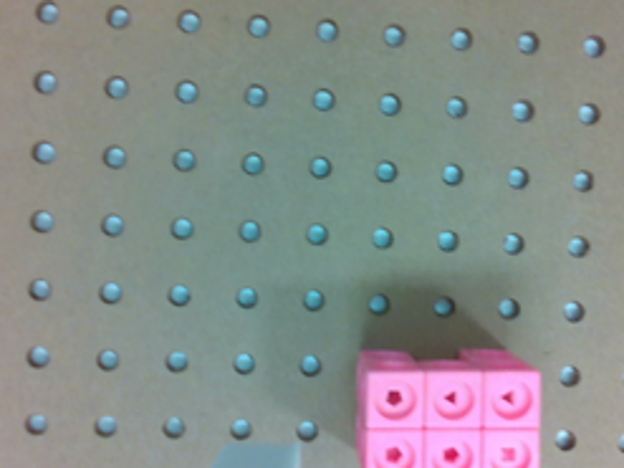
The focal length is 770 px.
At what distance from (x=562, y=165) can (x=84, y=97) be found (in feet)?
0.590

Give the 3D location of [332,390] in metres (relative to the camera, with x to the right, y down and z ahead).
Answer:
(0.008, 0.060, 0.295)

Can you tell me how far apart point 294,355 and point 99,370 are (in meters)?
0.073

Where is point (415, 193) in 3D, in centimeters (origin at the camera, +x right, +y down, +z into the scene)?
(3.9, -1.5, 29.3)

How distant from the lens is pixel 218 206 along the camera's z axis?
0.292 m

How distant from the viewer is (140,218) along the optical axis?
0.292 meters

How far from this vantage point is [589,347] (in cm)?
29.7

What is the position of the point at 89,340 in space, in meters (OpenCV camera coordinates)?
(-0.083, 0.040, 0.293)

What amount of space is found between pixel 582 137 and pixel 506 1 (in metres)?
0.059

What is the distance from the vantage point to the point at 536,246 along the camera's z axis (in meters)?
0.295

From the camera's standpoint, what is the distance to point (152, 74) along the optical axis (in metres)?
0.290

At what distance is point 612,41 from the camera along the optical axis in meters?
0.294

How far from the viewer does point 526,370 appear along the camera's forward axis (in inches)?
10.21

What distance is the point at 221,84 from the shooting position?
0.290 meters

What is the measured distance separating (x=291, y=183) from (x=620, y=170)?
0.126 meters

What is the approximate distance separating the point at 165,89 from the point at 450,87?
0.106 metres

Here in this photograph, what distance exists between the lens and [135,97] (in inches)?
11.43

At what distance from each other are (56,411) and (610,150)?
0.759 ft
